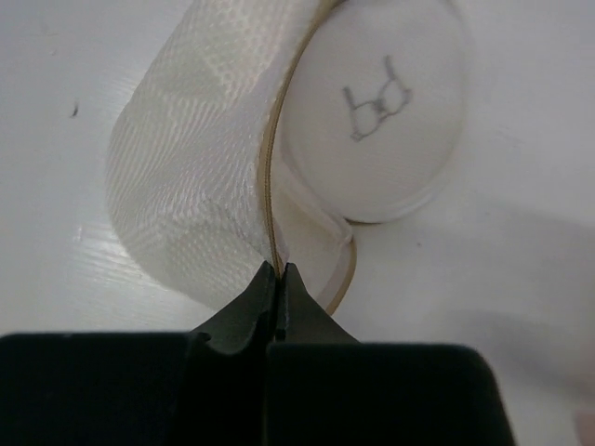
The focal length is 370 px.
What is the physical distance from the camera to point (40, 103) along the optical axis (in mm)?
252

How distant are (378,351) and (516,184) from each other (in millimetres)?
327

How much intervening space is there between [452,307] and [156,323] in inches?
9.66

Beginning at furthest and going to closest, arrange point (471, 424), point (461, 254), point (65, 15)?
point (461, 254)
point (65, 15)
point (471, 424)

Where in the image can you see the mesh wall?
[191, 186]

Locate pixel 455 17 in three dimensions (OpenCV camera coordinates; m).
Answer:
(0.123, -0.161, 0.278)

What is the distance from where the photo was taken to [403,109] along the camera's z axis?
26.3 centimetres

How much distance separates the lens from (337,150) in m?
0.273

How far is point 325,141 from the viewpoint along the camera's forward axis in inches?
10.66

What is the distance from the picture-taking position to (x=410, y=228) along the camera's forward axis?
297 mm

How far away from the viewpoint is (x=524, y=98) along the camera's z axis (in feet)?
0.966

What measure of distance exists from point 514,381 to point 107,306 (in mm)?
359

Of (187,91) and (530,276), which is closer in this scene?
(187,91)

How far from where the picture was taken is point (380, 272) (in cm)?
30.0

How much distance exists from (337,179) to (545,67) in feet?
0.645

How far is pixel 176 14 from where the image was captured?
0.834ft

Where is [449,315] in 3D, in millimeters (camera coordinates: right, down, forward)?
(132, 78, 313)
